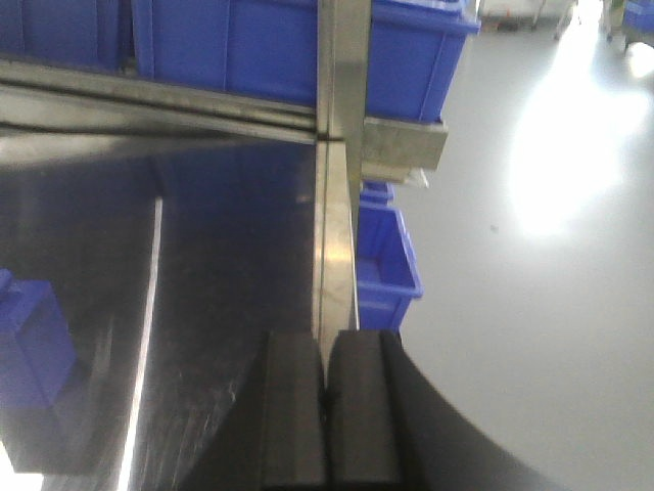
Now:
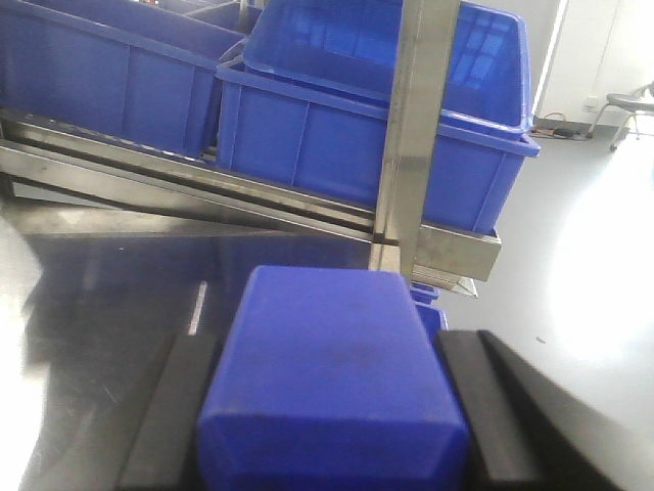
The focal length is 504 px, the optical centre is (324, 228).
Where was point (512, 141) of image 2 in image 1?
[451, 21]
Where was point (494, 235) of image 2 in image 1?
[440, 123]
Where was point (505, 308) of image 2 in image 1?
[459, 206]
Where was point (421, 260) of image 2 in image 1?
[369, 156]
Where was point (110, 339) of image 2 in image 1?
[41, 265]
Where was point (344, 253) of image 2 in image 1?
[289, 157]
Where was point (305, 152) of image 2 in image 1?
[233, 52]
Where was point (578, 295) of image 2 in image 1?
[528, 185]
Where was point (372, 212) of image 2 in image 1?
[313, 111]
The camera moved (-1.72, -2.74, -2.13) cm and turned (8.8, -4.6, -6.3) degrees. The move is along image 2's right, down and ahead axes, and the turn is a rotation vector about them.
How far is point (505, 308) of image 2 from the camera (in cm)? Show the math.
In image 1: (459, 206)
Lens distortion: small
Corrected for the turn = (459, 206) rotated by (-8.8, 4.6, 6.3) degrees = (502, 302)
Shift in y = 302 - 308 = -6 px, too small to triangulate
Depth by eye ≈ 222.4 cm
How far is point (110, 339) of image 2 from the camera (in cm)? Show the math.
In image 1: (41, 265)
Lens distortion: small
Corrected for the turn = (41, 265) rotated by (-8.8, 4.6, 6.3) degrees = (81, 312)
Shift in x = 81 - 110 = -29 px
Pixels from centre = 81 - 324 = -243 px
Depth = (focal length · move right - pixels from centre · move ahead) / shift = (504 · (-1.72) - (-243) · (-2.13)) / (-29) = (-866.88 - 517.59) / (-29) = -1384.47 / (-29) = 47.7 cm
